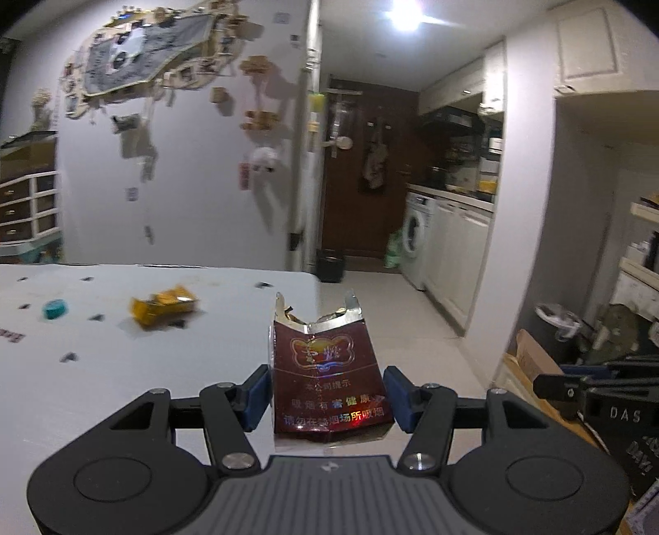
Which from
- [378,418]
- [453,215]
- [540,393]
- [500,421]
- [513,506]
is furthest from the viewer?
[453,215]

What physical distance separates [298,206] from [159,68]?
845 mm

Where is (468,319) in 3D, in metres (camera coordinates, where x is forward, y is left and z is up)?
(1.782, -0.879, -0.120)

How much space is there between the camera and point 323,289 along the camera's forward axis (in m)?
2.563

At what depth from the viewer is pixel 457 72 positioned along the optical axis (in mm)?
1775

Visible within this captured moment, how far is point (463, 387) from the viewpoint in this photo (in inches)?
57.95

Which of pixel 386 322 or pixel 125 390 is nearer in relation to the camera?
pixel 125 390

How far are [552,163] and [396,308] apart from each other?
1.581 metres

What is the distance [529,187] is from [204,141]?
1.413 metres

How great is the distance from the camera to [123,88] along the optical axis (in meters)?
0.823

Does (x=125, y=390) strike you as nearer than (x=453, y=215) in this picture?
Yes

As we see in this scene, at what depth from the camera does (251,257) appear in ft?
3.854

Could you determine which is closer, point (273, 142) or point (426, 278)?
point (273, 142)

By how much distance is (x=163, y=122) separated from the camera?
91.9 cm

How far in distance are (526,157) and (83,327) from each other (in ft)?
5.561

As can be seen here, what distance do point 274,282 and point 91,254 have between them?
1146 millimetres

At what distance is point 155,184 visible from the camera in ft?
3.359

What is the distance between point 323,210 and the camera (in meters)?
3.121

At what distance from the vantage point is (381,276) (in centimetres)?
294.1

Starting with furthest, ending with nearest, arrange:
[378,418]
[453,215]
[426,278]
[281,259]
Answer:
[426,278] > [453,215] > [281,259] > [378,418]

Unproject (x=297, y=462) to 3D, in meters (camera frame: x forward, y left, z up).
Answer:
(0.061, 0.007, -0.036)

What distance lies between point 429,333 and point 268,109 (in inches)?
65.63

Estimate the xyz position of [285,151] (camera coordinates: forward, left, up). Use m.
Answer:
(1.017, 0.155, 0.540)
